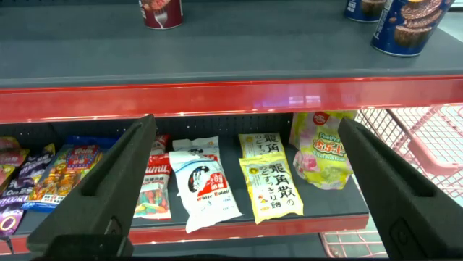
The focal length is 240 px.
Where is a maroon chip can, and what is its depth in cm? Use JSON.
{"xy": [161, 11], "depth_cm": 36.3}
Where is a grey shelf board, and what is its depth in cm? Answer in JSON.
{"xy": [71, 46], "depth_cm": 34.6}
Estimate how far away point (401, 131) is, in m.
0.474
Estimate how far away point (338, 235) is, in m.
0.917
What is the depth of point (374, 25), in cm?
39.3
